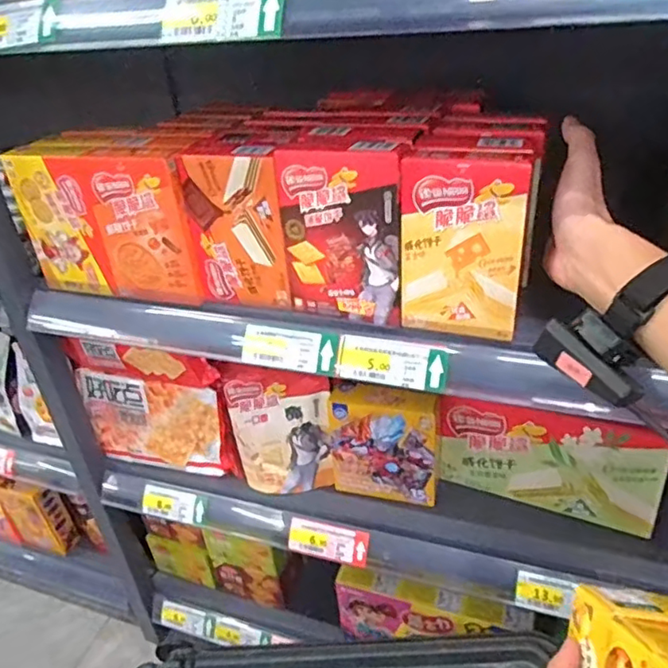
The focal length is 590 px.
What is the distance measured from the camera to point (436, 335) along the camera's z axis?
51.3 centimetres

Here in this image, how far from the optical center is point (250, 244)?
541mm

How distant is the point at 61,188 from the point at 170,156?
0.425 ft

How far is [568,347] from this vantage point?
394 mm

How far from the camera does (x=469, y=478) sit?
712mm

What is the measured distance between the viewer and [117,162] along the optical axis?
52.9 cm

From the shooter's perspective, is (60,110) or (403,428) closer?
(403,428)

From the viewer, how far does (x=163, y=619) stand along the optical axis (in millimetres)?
953

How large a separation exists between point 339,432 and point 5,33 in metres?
0.492

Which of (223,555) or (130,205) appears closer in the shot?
(130,205)

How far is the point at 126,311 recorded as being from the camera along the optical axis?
634 mm

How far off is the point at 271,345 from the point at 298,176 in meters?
0.160

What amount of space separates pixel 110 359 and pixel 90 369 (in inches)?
2.12

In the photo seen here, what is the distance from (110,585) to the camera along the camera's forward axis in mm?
1063

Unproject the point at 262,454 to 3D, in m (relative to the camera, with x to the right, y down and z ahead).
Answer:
(-0.087, 0.146, 0.718)

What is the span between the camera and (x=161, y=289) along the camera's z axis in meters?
0.594

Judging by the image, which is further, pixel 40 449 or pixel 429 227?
pixel 40 449

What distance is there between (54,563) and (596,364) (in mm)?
1041

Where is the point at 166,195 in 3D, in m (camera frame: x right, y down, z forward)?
(-0.150, -0.125, 0.532)

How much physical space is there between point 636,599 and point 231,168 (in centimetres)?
42.7

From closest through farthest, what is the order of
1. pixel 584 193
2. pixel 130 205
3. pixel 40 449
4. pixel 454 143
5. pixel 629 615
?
pixel 629 615 → pixel 584 193 → pixel 454 143 → pixel 130 205 → pixel 40 449

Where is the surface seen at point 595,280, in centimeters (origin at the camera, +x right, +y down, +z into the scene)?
(18.3, -3.8, 41.5)

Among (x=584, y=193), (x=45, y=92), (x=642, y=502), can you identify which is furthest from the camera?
(x=45, y=92)
